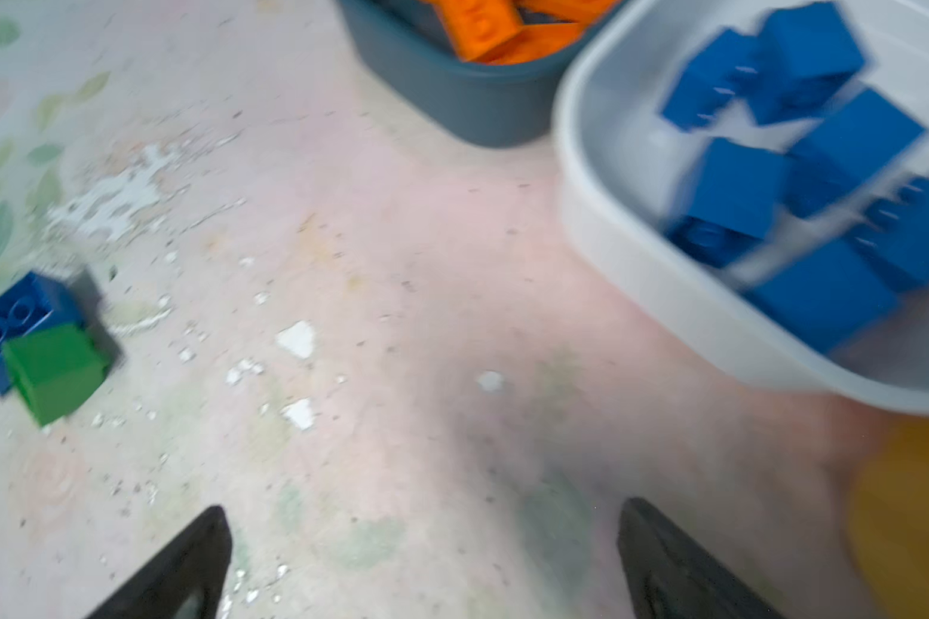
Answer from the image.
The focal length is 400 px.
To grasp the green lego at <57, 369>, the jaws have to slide left.
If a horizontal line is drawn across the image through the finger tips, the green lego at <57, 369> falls above it.
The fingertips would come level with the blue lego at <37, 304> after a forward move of 0.129 m.
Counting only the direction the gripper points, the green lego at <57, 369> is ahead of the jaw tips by 0.100 m.
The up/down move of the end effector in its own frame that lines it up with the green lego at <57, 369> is 0.032 m down.
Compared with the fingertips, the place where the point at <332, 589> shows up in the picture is lower.
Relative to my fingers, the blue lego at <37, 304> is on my left.
